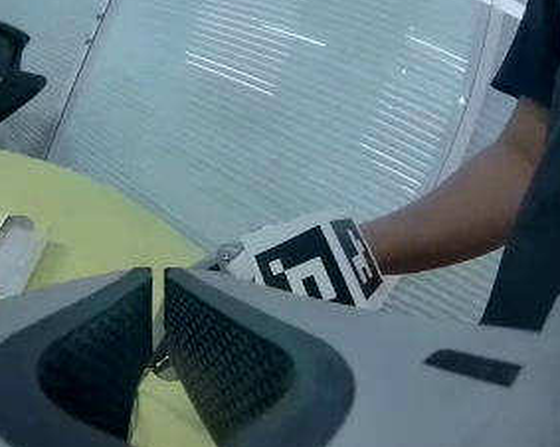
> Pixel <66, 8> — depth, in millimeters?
706
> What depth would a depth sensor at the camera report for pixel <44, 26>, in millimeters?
732
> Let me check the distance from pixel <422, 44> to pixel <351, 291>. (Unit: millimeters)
715
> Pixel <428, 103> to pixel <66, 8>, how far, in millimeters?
1231
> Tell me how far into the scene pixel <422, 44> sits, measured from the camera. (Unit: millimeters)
661
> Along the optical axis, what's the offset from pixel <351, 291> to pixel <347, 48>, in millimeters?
484
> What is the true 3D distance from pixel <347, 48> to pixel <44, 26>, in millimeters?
1127
